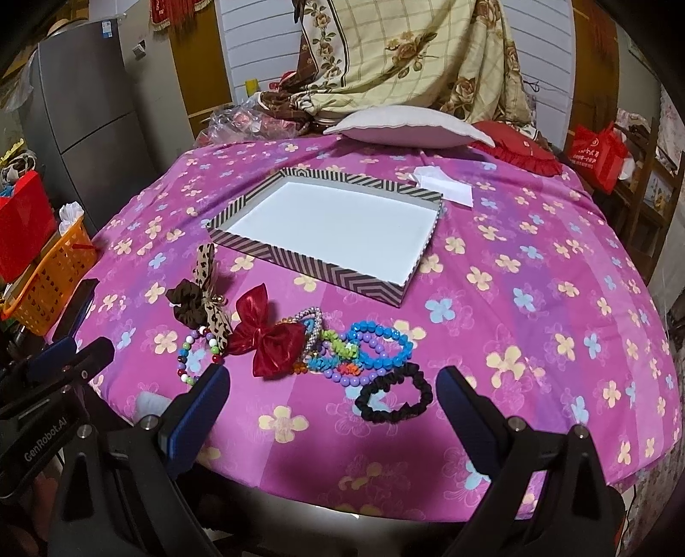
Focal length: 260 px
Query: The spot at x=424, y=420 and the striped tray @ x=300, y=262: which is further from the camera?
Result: The striped tray @ x=300, y=262 sits farther back.
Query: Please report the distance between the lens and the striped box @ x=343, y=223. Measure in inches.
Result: 15.9 in or so.
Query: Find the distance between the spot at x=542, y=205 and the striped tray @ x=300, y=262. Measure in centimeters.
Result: 56.4 cm
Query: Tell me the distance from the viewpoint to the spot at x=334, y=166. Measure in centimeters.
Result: That's 56.7 cm.
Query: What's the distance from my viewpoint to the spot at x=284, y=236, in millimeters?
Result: Maybe 399 mm.
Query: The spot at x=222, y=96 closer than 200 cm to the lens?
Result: yes
